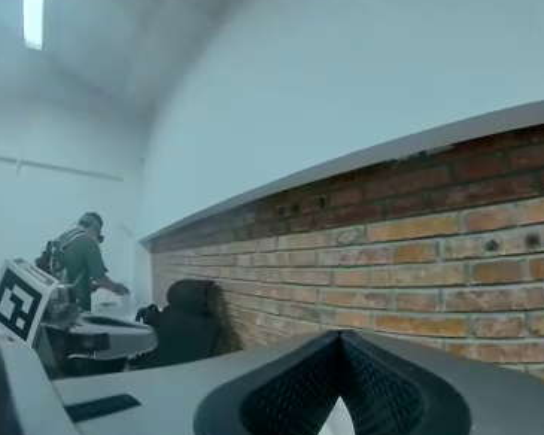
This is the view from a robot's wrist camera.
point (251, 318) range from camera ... 0.936 m
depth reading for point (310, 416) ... 0.082 m
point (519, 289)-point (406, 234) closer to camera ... point (519, 289)
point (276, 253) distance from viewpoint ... 0.837 m
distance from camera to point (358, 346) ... 0.087 m
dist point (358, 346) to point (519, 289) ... 0.470 m
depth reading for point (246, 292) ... 0.972 m
